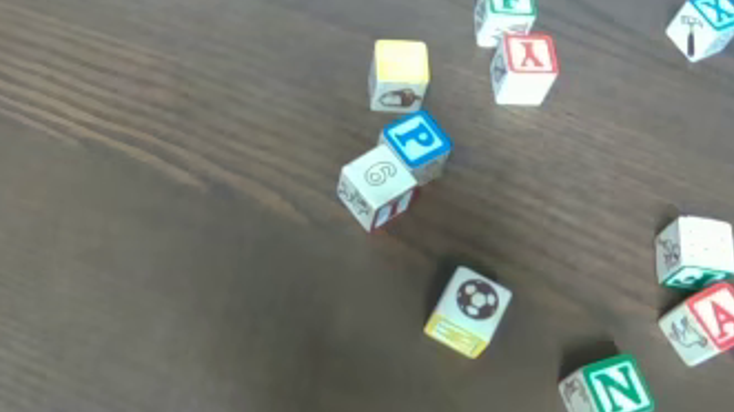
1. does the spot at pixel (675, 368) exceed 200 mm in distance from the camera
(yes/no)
yes
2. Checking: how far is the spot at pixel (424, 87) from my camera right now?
421 mm
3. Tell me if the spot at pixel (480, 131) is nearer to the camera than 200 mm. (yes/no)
no
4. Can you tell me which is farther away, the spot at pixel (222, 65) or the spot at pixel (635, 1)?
the spot at pixel (635, 1)
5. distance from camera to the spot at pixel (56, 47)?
435 mm
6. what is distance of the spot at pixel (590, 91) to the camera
471 mm
